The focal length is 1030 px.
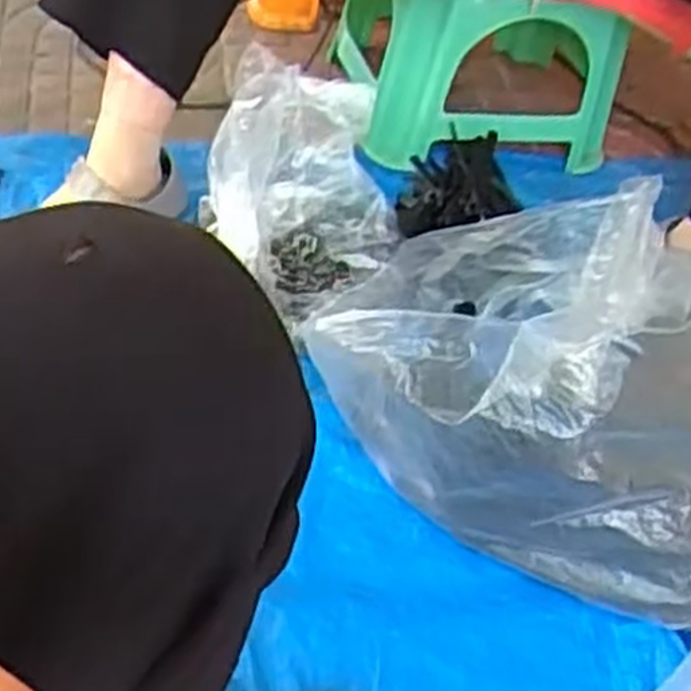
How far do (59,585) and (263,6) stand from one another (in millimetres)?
1006

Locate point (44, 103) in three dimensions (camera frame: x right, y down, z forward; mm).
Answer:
(-309, -246, 1062)

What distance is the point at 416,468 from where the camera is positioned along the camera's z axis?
776 mm

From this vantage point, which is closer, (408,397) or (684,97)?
(408,397)

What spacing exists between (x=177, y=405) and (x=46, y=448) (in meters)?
0.038

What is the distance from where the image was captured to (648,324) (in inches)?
28.64

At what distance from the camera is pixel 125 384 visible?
27.3 centimetres

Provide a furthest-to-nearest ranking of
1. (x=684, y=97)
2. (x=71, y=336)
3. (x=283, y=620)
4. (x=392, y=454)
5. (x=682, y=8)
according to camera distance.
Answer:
(x=684, y=97), (x=682, y=8), (x=392, y=454), (x=283, y=620), (x=71, y=336)

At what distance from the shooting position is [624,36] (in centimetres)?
98.2

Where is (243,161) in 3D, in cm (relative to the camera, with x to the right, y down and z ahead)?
(-8.6, -15.2, 87.0)

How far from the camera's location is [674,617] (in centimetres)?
74.7

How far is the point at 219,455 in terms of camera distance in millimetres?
288

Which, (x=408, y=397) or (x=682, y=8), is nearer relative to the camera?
(x=408, y=397)

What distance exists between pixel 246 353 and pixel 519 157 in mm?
818

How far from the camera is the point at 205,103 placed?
1.103 m

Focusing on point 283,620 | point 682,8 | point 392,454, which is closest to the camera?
point 283,620

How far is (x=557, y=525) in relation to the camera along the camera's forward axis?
751 millimetres

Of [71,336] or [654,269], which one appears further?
[654,269]

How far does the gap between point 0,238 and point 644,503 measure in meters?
0.540

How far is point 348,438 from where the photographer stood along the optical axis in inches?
32.43

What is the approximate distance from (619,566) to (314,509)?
22.8 cm

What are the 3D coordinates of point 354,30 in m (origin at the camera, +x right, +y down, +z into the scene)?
(0.008, -0.335, 1.144)

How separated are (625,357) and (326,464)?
247 mm
